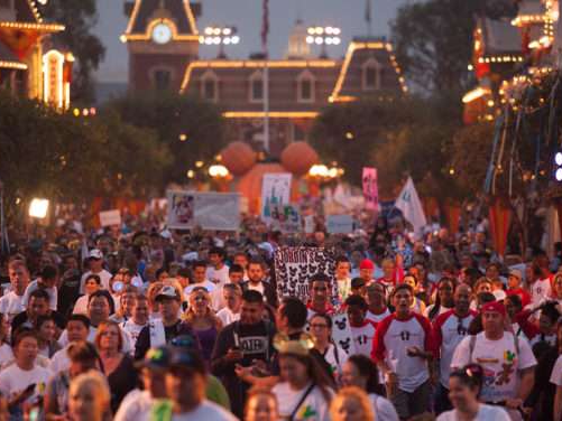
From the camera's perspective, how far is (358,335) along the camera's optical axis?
15.2 metres

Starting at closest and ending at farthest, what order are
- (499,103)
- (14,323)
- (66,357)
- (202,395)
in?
(202,395), (66,357), (14,323), (499,103)

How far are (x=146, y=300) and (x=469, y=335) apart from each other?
2958 mm

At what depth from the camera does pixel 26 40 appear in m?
62.4

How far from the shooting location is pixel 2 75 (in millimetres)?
58313

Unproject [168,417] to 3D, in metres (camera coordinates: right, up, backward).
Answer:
(-0.55, -1.02, -8.51)

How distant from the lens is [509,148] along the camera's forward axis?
35.3 metres

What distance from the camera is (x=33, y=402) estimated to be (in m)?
11.5

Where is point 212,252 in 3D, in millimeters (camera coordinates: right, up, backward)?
(-924, -568, -23344)

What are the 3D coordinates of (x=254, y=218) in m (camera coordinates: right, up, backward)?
(-0.96, -0.30, -61.88)

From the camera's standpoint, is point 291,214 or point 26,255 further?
point 291,214

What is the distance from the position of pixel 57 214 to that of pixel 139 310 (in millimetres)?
59898

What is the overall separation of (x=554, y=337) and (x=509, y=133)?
19.9m

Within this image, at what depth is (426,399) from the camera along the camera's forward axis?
14.9 meters

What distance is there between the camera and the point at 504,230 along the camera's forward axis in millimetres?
43531

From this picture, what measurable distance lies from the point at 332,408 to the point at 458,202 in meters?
53.0

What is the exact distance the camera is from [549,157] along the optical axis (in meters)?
31.9

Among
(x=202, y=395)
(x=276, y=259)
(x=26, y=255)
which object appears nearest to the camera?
(x=202, y=395)

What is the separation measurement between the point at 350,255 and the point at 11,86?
33.8 meters

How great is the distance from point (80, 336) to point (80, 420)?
12.1 ft

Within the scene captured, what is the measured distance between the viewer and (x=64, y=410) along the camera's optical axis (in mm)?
10961

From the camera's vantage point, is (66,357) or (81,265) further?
(81,265)

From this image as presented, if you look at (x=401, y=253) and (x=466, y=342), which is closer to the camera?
(x=466, y=342)
